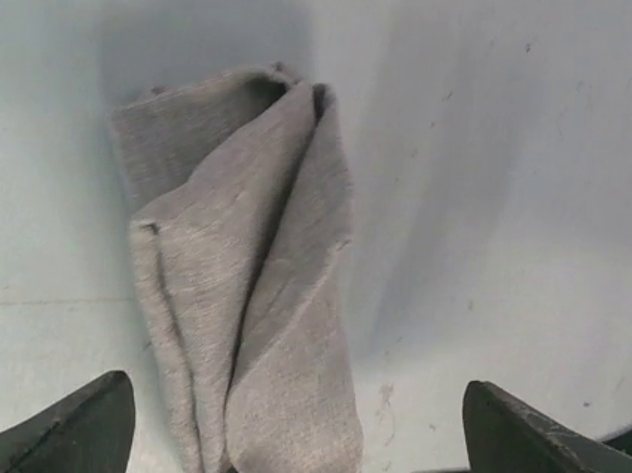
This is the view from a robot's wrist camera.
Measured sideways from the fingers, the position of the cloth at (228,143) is 2.2 cm to the left.
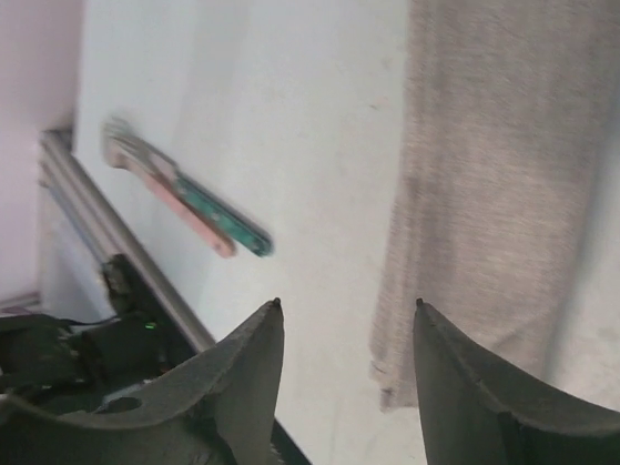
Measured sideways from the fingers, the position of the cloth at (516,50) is 6.7 cm to the right.
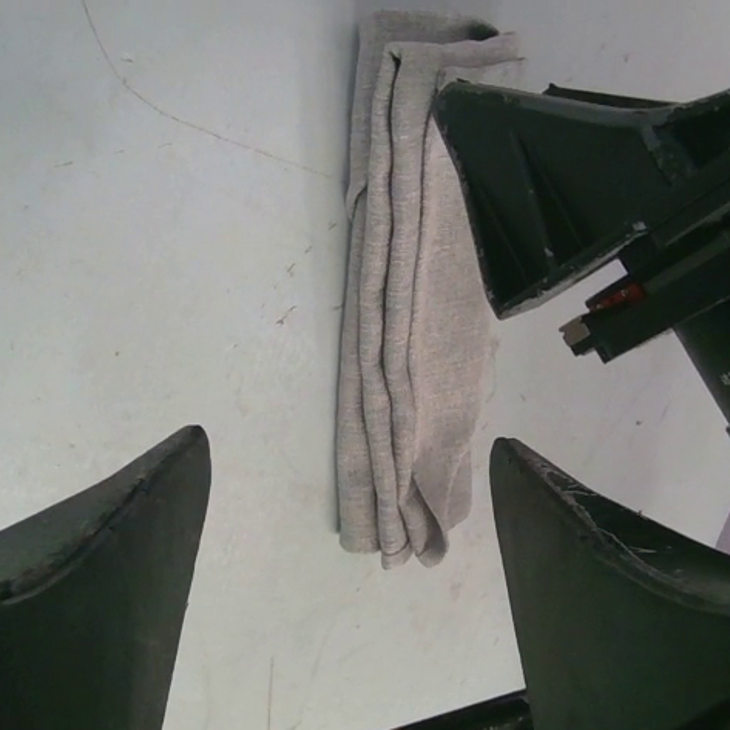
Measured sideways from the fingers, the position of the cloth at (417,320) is 3.0 cm to the right.
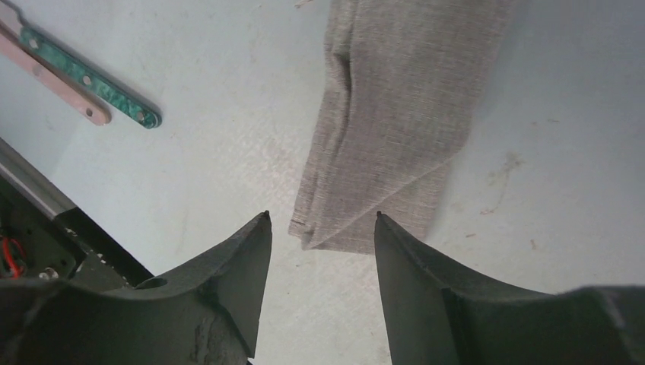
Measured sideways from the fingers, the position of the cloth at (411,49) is 4.5 cm to the right.
